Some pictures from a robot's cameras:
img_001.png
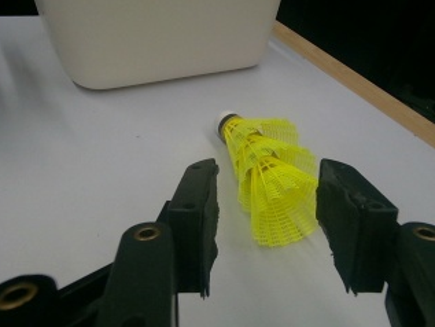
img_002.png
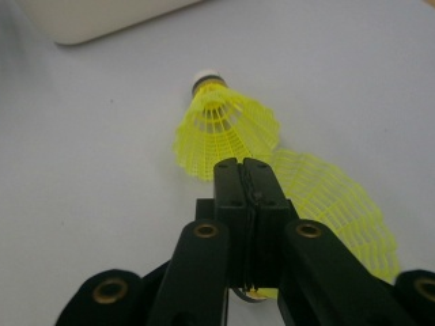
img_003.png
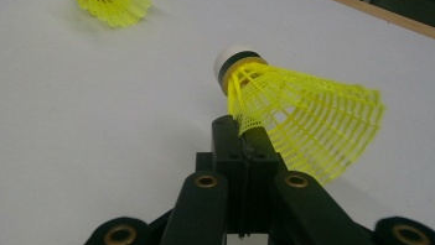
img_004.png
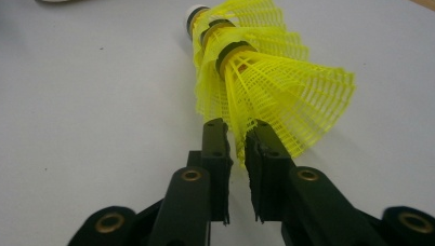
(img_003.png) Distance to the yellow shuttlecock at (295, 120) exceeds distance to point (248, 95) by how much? 0.032 m
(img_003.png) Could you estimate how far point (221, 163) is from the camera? 0.078 m
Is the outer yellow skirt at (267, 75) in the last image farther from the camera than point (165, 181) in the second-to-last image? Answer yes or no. no
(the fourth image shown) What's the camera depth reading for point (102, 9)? 0.216 m
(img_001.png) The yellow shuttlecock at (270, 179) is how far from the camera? 0.203 m
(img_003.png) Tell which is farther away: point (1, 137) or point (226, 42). point (226, 42)
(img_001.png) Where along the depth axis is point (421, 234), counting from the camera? 0.063 m
